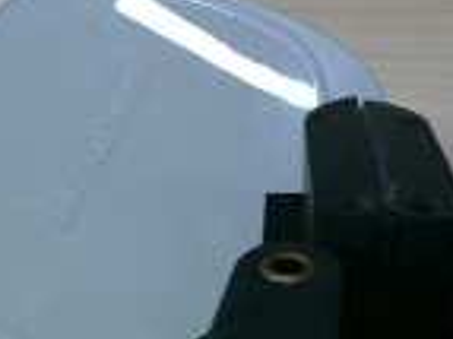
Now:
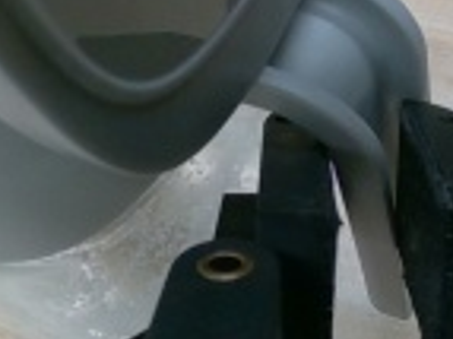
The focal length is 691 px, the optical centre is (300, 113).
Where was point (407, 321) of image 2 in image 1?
out of view
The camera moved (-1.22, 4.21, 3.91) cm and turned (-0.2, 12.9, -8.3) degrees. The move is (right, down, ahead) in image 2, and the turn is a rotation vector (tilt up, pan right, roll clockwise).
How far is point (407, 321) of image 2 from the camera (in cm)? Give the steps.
Same point in image 1: out of view, so can't triangulate
Depth by eye ≈ 15.5 cm
